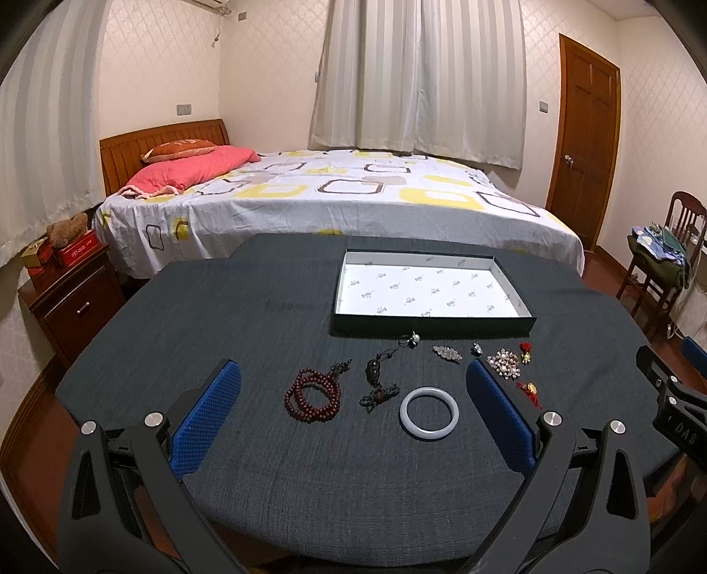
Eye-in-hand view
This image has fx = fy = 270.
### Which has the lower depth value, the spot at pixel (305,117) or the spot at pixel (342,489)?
Going with the spot at pixel (342,489).

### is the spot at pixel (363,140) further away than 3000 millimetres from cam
no

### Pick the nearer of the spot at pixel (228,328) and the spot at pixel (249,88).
Going with the spot at pixel (228,328).

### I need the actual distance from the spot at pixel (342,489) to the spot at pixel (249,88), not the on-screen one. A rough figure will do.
Close to 2558 millimetres.

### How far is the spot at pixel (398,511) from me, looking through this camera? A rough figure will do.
I'd estimate 187 millimetres.

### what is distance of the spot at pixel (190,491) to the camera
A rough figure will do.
Somewhere near 180 millimetres.

